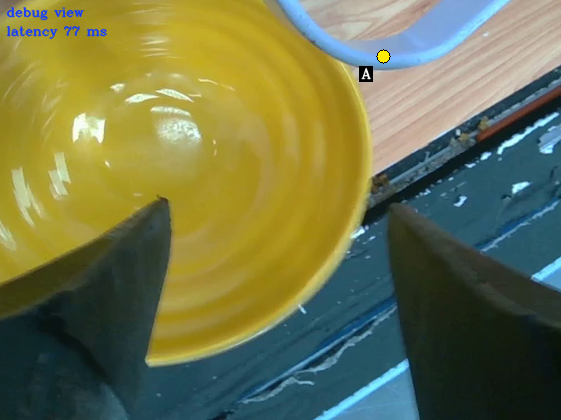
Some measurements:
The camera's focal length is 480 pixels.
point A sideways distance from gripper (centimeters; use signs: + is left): -1.6
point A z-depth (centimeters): 6.9
